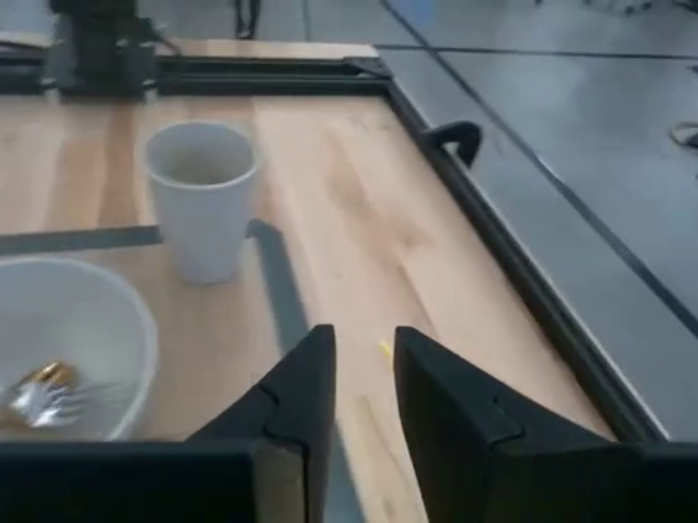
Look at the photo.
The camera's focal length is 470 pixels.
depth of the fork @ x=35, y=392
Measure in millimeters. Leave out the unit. 268
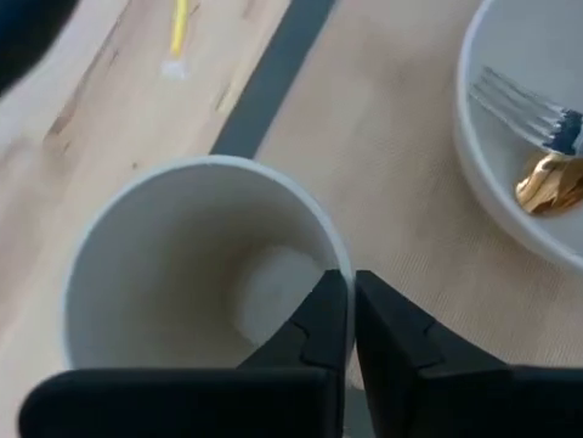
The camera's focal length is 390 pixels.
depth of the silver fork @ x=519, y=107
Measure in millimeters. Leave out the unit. 193
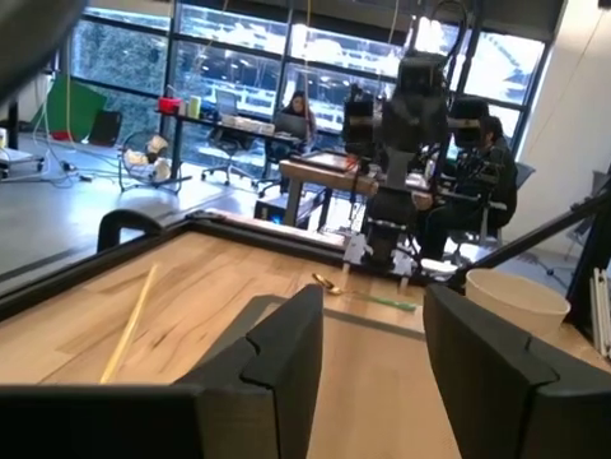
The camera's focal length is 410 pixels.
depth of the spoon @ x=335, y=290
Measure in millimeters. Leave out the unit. 672
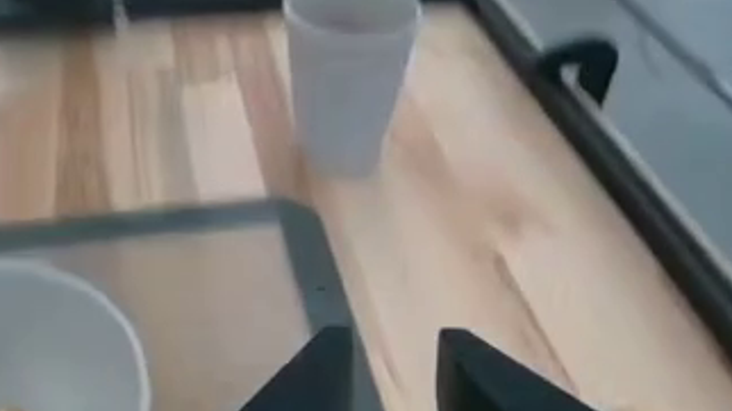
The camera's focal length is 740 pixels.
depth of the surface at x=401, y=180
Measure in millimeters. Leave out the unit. 497
